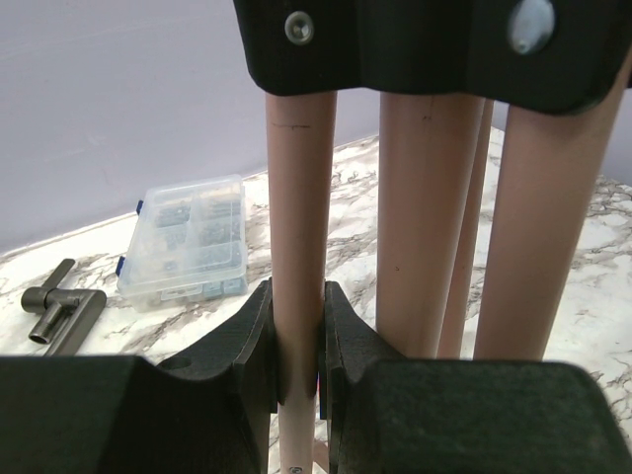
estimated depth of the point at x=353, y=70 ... 68 mm
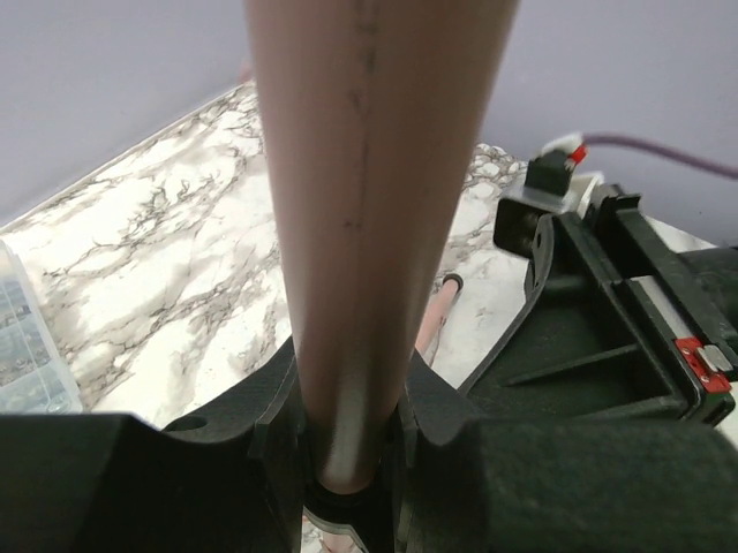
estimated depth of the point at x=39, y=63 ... 430 mm
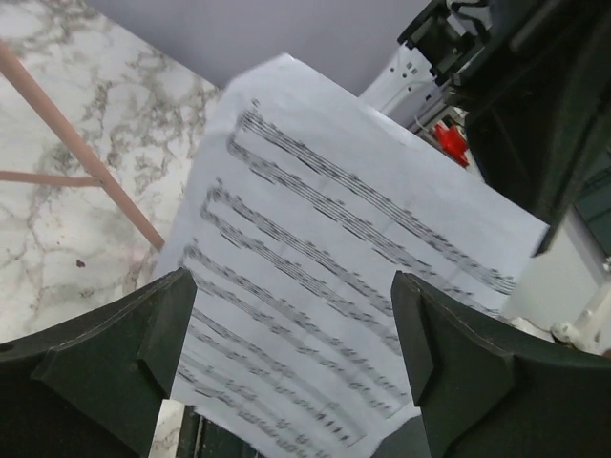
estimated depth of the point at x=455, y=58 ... 486 mm
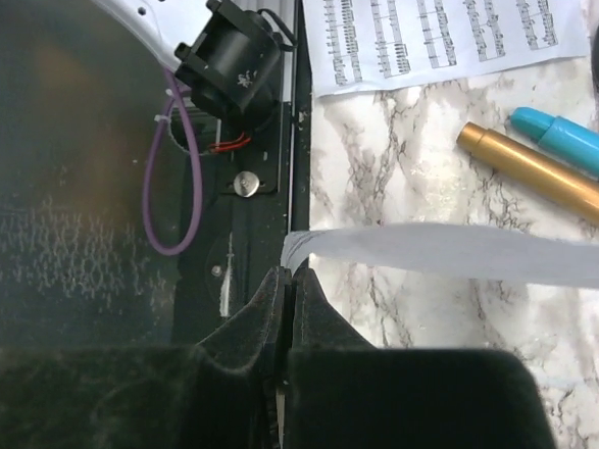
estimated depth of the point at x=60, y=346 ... 463 mm
